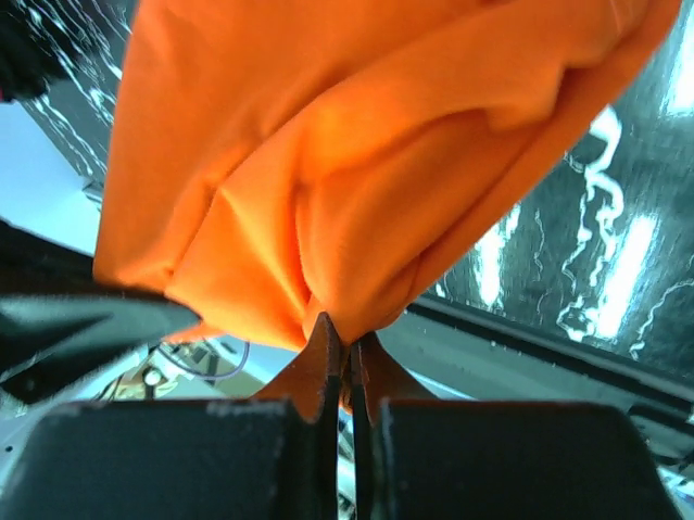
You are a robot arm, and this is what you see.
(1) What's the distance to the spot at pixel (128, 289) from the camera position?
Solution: 18.1 centimeters
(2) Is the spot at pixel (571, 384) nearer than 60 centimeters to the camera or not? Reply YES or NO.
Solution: YES
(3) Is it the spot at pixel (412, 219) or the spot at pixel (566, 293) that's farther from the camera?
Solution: The spot at pixel (566, 293)
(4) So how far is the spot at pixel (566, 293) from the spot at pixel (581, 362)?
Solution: 7.7 centimeters
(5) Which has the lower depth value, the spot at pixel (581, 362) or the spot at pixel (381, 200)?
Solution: The spot at pixel (381, 200)
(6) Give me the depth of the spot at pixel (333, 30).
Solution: 13.7 centimeters
